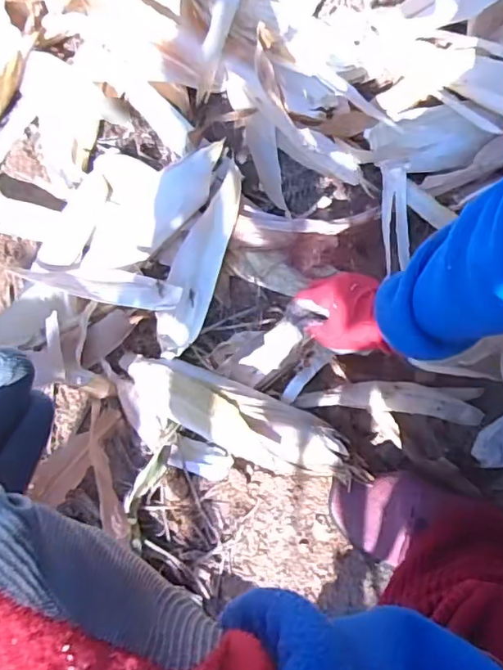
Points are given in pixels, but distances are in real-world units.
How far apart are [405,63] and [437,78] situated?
0.05 meters

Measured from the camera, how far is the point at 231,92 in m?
0.77

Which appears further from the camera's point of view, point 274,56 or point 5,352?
point 274,56

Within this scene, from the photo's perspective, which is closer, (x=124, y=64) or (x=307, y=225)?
(x=307, y=225)

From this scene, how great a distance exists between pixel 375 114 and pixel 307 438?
1.427 feet

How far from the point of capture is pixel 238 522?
0.64 metres

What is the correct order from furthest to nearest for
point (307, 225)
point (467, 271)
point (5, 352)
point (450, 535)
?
point (307, 225) → point (450, 535) → point (467, 271) → point (5, 352)

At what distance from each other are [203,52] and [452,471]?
1.980ft

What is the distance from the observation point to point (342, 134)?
2.326 feet

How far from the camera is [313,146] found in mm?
723

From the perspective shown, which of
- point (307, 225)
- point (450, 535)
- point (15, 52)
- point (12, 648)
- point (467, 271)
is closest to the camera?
point (12, 648)

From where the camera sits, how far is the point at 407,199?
2.069 ft

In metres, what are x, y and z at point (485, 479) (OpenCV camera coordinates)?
(0.269, 0.167, 0.611)

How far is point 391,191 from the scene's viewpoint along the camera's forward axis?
638 mm

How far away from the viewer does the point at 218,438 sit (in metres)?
0.62

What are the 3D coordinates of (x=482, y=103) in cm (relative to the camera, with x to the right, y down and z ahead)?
(28.6, -28.7, 65.6)

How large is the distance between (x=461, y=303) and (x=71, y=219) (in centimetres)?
55.0

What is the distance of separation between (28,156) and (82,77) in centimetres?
13.8

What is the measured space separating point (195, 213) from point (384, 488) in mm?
410

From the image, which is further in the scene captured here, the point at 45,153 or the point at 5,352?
the point at 45,153

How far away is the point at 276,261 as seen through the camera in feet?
2.19

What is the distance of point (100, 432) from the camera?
2.167 feet

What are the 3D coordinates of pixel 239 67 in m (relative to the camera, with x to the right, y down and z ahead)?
(-0.015, -0.350, 0.708)
